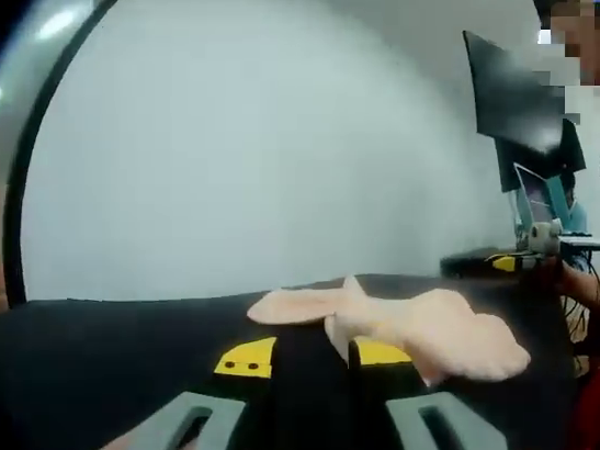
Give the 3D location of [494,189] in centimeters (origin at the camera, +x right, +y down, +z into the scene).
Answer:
(203.1, -41.4, 179.8)

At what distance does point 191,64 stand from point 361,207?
848 millimetres

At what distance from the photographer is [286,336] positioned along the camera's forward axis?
11.62 inches

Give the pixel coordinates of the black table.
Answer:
(104, 337)

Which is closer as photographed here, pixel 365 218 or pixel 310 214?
pixel 310 214

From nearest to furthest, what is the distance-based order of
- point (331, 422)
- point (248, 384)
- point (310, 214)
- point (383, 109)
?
point (248, 384) → point (331, 422) → point (310, 214) → point (383, 109)

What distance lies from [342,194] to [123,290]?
79.5 cm

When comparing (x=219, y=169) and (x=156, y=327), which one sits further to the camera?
(x=219, y=169)

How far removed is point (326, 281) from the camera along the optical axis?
77.8 cm

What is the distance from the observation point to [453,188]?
142.3 cm

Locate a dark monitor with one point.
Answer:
(516,105)

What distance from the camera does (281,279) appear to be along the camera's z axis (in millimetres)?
704

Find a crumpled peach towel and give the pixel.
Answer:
[406,323]

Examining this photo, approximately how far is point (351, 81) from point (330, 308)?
1.069 meters

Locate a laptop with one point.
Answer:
(538, 198)

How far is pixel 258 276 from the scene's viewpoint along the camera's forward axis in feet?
2.184

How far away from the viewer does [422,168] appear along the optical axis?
1201 millimetres

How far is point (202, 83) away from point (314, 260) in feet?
2.318

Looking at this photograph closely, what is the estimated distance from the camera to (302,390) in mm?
163

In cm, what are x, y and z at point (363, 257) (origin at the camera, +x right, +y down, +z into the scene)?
(25.3, 12.8, 89.5)

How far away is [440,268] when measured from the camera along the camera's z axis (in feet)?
4.053
